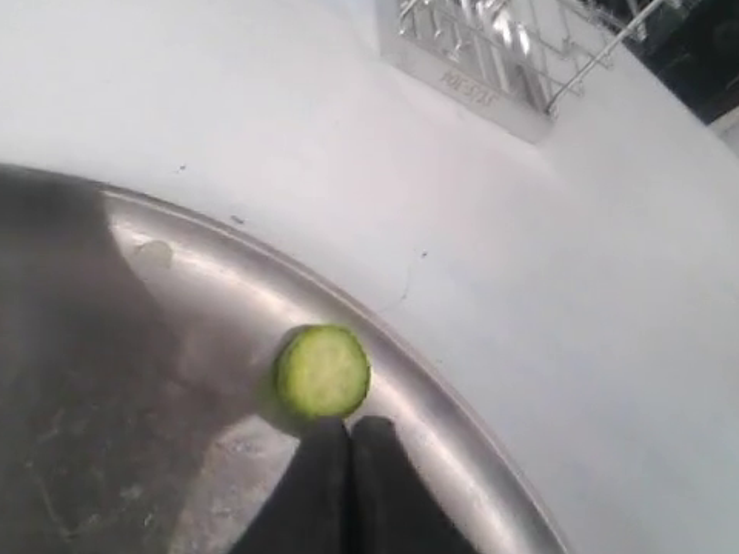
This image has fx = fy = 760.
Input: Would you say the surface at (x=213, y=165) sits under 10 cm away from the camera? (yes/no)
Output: No
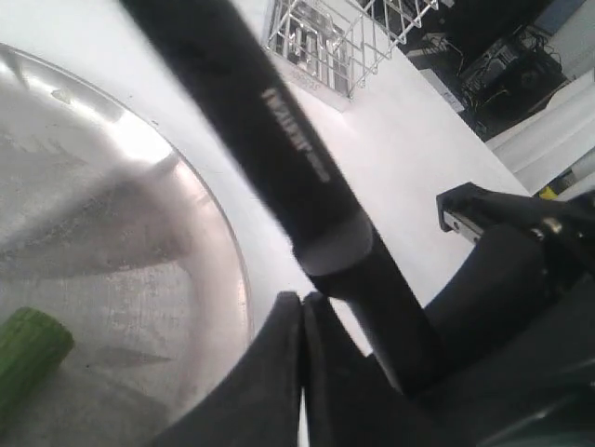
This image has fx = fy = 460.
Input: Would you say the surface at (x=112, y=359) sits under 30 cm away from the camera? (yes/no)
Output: Yes
